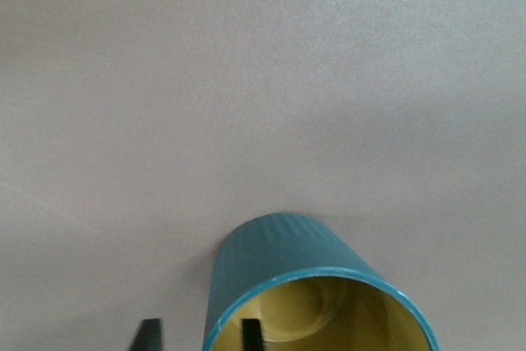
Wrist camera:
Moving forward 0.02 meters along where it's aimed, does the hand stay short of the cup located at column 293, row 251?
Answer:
no
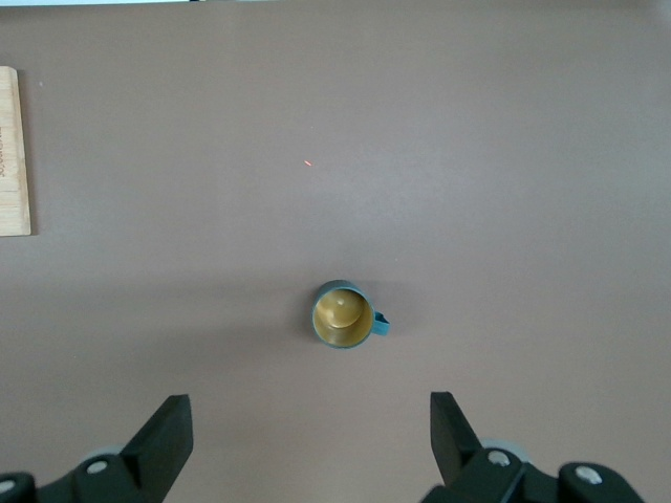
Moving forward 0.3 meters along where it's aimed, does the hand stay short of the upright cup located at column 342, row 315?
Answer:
yes
